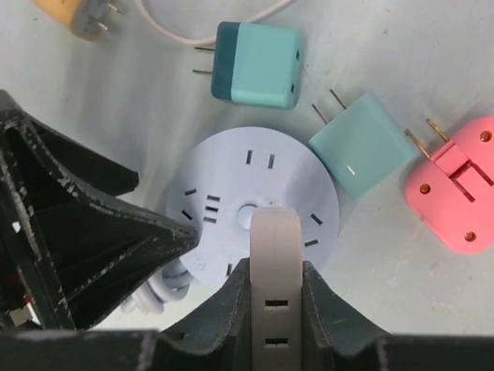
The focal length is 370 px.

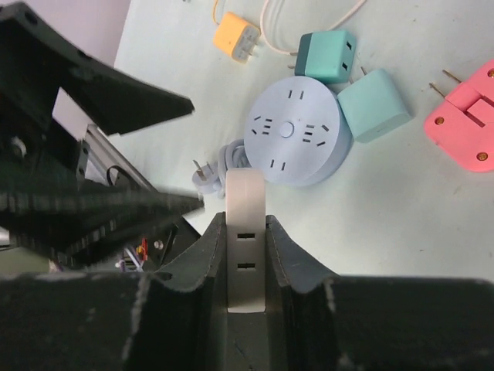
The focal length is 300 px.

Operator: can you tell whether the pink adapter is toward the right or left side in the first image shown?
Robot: right
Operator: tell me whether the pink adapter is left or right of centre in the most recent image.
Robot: right
